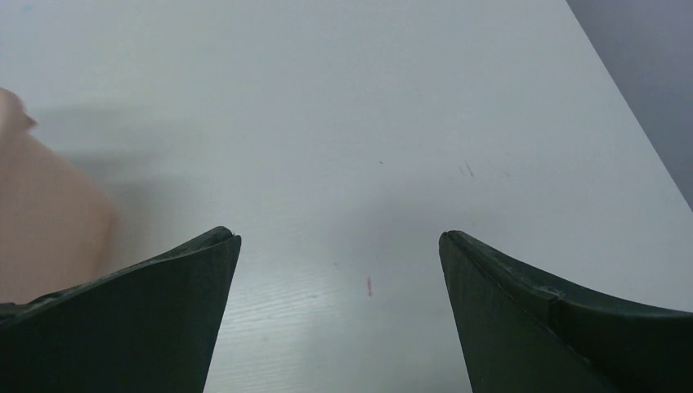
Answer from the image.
**Estimate depth: the surface at (428, 113).**
about 36.5 cm

**Along the viewing direction, how far away is the surface at (437, 212)?**
about 32.3 cm

**What's the straight distance from the surface at (437, 212) over to the surface at (21, 24)?**
about 54.6 cm

**30 cm — is the surface at (21, 24) closer than that to the camera? (yes/no)**
no

